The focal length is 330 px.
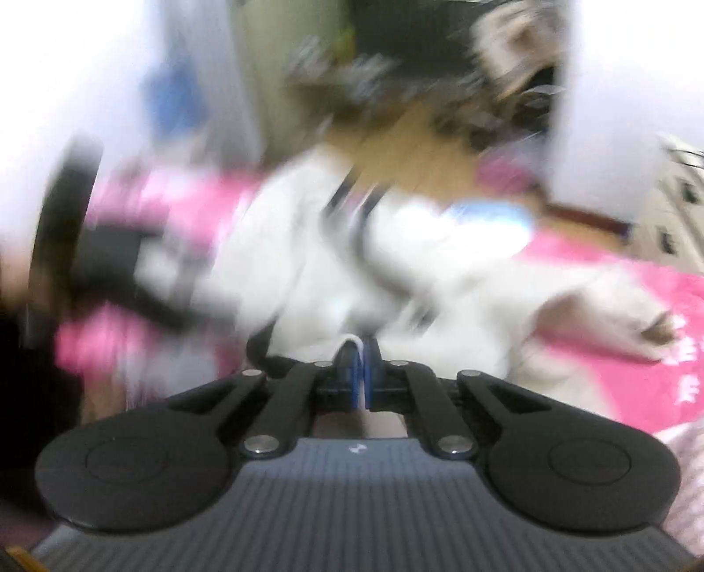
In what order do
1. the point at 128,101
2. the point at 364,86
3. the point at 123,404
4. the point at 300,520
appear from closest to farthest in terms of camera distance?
the point at 300,520 → the point at 123,404 → the point at 128,101 → the point at 364,86

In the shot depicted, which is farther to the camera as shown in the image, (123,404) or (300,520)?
(123,404)

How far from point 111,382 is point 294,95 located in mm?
2057

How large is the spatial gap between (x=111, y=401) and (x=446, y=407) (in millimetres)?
412

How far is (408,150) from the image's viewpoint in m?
1.787

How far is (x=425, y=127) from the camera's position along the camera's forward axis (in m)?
2.045

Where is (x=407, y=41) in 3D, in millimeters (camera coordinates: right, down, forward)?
(442, -2177, 2336)

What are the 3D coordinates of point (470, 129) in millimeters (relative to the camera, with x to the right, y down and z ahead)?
(639, -880, 1653)

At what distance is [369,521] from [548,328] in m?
0.361

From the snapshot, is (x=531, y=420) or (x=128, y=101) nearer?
(x=531, y=420)

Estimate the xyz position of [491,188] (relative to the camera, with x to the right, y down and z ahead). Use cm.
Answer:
(62.1, -43.9, 139.5)

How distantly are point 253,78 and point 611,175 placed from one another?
6.032ft

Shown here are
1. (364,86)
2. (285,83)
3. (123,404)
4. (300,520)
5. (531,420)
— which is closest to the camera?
(300,520)

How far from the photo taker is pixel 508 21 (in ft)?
3.175

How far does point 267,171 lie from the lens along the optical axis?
173.6 cm

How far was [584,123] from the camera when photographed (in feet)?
2.982

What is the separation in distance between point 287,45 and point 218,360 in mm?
2114

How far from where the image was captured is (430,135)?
6.356 ft

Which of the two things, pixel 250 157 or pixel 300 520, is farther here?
pixel 250 157

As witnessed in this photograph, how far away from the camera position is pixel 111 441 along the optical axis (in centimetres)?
4.9

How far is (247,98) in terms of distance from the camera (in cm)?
144.1

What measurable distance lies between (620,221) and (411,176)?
104.0 cm

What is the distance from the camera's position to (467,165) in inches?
63.76
